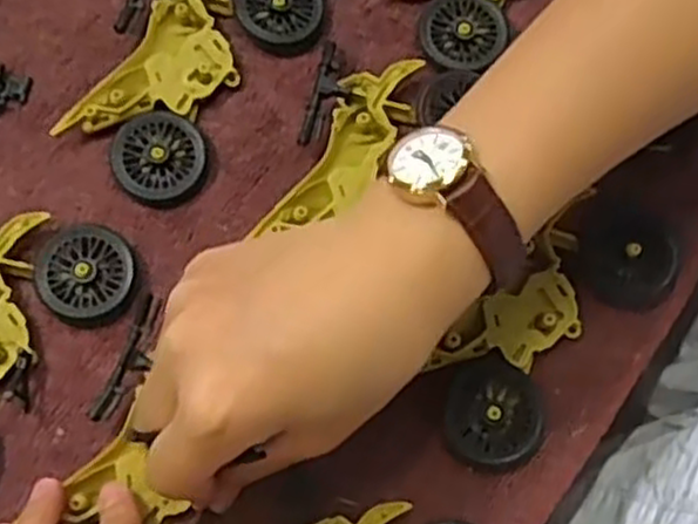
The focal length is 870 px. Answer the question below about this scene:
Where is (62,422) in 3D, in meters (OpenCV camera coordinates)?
(-0.104, 0.059, 0.317)

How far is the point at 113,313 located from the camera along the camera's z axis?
329mm

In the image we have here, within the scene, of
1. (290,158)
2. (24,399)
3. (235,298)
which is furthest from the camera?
(290,158)

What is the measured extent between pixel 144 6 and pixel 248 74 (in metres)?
0.051

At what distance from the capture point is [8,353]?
12.67 inches

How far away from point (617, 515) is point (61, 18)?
0.311 meters

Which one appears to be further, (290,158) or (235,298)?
(290,158)

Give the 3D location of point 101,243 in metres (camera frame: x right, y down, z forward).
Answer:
(-0.094, -0.007, 0.334)

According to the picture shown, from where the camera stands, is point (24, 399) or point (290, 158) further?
point (290, 158)

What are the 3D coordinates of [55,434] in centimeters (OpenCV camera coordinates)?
(-10.6, 6.3, 31.6)

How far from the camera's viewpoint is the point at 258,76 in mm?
370

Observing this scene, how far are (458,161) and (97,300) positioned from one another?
0.151 meters

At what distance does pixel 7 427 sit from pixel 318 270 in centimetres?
14.1

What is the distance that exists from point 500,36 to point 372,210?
14.0 centimetres

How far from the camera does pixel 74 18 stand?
1.242 ft

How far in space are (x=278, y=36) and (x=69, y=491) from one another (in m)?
0.199

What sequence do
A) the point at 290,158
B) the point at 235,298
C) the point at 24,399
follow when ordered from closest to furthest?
the point at 235,298 < the point at 24,399 < the point at 290,158

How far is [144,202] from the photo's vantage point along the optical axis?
1.139 feet

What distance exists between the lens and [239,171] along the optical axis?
355 millimetres

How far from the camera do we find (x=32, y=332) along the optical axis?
1.073ft

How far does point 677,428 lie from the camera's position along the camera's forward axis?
1.187 feet

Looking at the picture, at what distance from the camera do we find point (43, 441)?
0.315 meters
